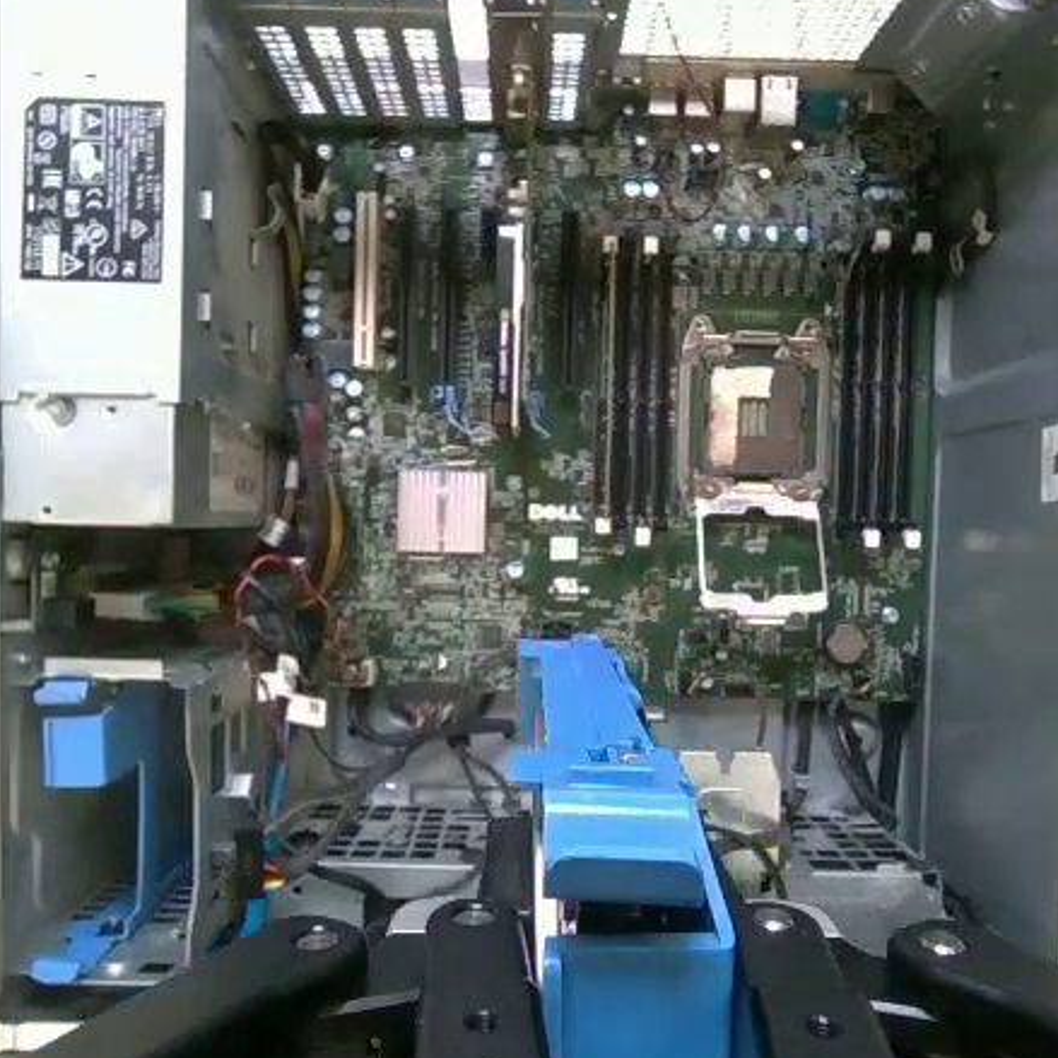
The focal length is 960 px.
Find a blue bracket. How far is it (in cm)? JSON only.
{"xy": [647, 996], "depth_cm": 11.0}
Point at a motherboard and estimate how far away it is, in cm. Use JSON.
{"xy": [620, 360], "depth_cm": 48.8}
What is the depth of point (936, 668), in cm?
48.0
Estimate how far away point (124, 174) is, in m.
0.341
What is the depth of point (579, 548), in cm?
49.3
